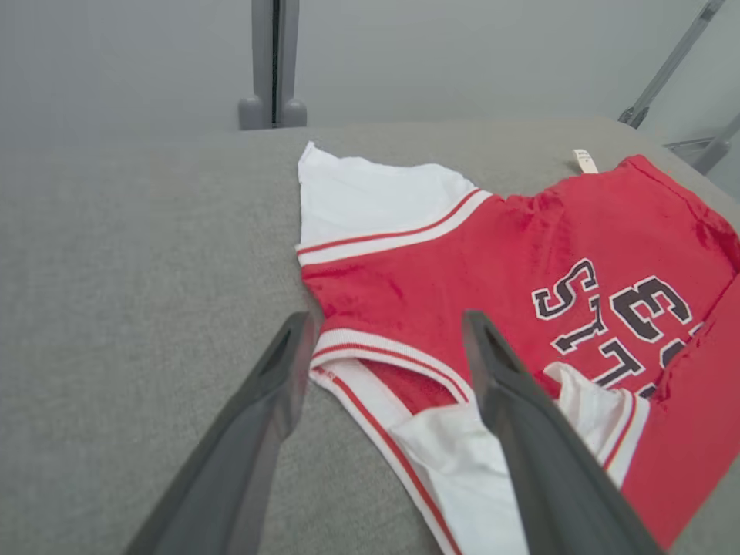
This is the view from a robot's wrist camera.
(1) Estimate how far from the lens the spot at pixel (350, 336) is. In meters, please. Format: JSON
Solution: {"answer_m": 0.189}
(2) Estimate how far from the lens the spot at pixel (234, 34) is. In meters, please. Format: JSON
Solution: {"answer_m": 0.538}
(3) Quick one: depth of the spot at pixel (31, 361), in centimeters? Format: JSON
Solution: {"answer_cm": 17.0}
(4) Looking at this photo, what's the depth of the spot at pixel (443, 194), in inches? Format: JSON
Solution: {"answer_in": 11.6}
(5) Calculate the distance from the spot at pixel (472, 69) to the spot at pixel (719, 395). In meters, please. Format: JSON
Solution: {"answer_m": 0.693}
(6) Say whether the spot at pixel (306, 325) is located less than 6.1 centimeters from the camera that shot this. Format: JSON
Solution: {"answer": false}
